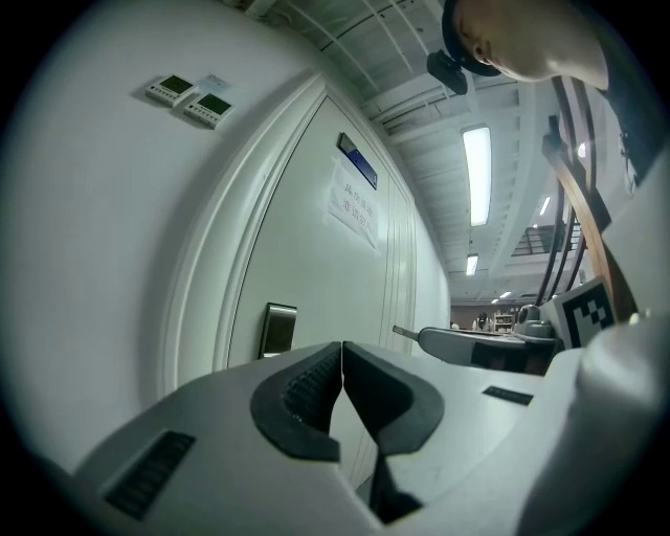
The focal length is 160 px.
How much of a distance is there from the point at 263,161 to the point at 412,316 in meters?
1.035

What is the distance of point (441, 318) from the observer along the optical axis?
221.6 centimetres

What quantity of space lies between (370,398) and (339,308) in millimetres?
387

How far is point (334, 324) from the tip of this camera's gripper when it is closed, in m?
0.344

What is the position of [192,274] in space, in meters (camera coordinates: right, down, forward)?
(-0.212, 0.011, 0.182)

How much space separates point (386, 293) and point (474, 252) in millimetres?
3131

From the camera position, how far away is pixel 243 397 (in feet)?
0.152

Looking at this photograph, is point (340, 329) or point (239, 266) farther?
point (340, 329)

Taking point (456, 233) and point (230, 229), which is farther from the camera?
point (456, 233)

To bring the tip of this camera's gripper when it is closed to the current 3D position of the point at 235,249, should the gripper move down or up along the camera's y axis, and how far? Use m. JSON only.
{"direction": "up", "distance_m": 0.084}

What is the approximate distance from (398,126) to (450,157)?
22.67 inches

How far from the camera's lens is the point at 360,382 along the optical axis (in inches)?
3.23

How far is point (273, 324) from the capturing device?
294 mm

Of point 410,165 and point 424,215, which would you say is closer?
point 410,165

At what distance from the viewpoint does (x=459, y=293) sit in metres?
4.316

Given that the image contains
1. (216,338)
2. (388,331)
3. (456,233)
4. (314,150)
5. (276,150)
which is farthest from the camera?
(456,233)

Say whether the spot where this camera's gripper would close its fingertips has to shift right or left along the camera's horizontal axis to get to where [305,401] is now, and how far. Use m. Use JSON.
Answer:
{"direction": "left", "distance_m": 0.024}

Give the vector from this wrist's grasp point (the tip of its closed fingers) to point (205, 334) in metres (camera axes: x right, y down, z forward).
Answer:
(-0.217, 0.053, 0.086)

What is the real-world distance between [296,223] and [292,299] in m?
0.180

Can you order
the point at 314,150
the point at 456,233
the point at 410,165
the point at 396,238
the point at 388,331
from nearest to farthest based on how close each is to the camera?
the point at 314,150
the point at 388,331
the point at 396,238
the point at 410,165
the point at 456,233

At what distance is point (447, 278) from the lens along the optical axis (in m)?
3.461

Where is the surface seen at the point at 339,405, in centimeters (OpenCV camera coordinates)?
(0.6, 45.6, 42.2)

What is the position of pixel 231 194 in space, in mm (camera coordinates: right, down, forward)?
(-185, -128, 232)

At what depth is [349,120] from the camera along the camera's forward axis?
1.977 feet

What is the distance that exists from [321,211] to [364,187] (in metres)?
0.309

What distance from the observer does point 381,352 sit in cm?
8.8

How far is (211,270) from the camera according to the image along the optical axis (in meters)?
0.211
